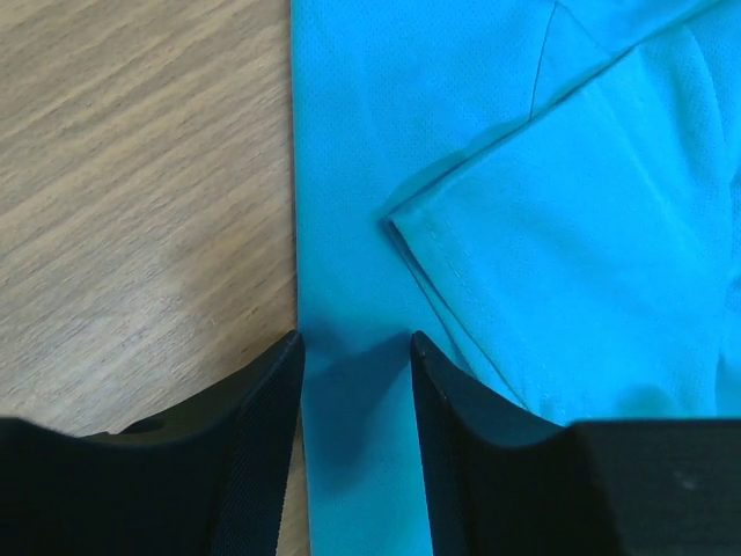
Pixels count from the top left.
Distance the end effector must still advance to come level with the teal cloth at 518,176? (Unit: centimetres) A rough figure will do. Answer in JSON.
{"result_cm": 5}
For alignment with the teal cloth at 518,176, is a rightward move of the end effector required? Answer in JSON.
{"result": true}
